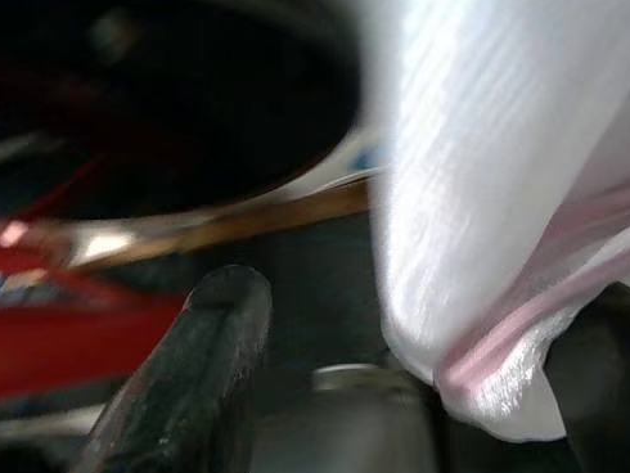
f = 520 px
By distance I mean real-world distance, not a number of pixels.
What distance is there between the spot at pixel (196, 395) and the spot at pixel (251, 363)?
0.8 inches.
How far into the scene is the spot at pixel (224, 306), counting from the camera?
3.1 inches.
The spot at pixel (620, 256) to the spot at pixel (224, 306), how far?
2.3 inches.
